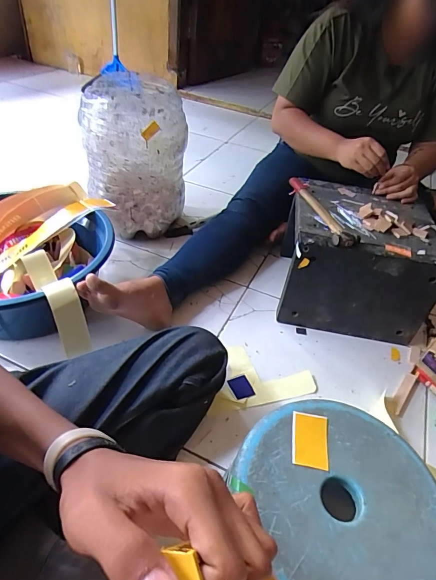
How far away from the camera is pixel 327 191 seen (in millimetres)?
816

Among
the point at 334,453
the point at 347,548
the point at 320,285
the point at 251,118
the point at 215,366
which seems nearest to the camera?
the point at 347,548

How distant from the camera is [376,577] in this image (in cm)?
34.1

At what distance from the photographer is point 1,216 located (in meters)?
0.796

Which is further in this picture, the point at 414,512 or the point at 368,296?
the point at 368,296

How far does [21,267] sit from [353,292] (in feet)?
2.114

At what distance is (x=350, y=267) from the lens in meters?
0.671

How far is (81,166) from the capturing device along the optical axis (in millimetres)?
1789

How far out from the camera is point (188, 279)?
791 mm

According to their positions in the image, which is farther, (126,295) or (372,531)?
(126,295)

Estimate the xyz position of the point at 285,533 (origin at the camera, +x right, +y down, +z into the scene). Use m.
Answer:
(0.065, 0.236, 0.359)

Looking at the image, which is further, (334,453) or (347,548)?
(334,453)

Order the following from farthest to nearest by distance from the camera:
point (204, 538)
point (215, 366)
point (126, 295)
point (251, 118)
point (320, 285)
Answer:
point (251, 118) → point (320, 285) → point (126, 295) → point (215, 366) → point (204, 538)

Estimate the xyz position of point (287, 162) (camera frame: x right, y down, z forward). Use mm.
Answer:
(196, -362, 1054)

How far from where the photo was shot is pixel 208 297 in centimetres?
82.1

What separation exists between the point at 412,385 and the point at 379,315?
0.140m

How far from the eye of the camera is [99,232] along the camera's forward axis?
0.797m

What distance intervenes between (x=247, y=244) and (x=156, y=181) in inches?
10.23

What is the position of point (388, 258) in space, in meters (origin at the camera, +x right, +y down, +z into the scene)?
(0.298, -0.055, 0.649)

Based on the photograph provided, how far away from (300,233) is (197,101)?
1.486 meters

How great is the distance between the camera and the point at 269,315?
80.3 cm

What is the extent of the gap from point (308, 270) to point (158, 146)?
1.401 ft

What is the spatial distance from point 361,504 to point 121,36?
2.371 metres
